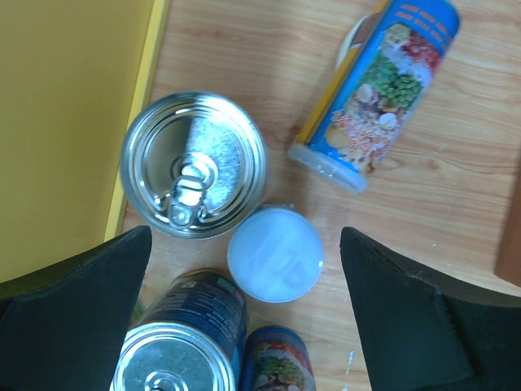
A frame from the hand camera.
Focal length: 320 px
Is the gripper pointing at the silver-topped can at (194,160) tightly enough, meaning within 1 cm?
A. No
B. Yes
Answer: A. No
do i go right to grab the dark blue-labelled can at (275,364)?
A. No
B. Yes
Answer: B. Yes
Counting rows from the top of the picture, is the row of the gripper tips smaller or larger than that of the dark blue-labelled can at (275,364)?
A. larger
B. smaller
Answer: B. smaller
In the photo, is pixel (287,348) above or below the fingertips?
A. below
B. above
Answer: A. below
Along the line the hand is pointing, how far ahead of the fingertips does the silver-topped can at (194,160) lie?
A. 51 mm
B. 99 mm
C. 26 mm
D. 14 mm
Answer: A. 51 mm
